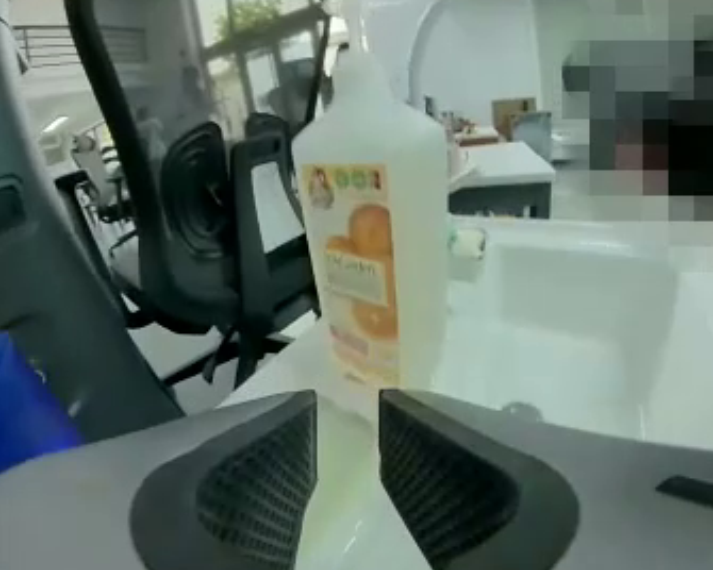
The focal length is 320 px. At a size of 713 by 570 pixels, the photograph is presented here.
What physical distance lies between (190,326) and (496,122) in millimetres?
4827

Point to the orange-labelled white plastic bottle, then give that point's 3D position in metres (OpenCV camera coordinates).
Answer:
[360,237], at (0.003, -0.031, 0.208)

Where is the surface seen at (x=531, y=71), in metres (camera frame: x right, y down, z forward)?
(2.534, -2.975, 3.651)

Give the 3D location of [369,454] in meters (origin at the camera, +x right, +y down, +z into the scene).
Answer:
(0.009, 0.124, 0.227)

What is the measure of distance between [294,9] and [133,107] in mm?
364

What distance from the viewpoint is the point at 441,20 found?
3531mm

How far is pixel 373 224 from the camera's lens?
197mm

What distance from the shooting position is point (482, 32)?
3.52 metres

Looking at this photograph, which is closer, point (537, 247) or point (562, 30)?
point (537, 247)

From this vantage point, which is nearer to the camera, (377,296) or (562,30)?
(377,296)

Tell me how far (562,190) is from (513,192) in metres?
3.09

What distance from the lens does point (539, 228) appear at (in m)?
0.47

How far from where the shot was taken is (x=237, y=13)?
1.330 ft

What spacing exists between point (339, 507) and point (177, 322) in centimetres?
52.3

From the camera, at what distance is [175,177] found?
48.9 cm

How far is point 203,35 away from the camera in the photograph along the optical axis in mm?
389

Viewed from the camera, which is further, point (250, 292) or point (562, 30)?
point (562, 30)

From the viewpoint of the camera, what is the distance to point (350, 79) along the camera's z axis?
17.7 centimetres
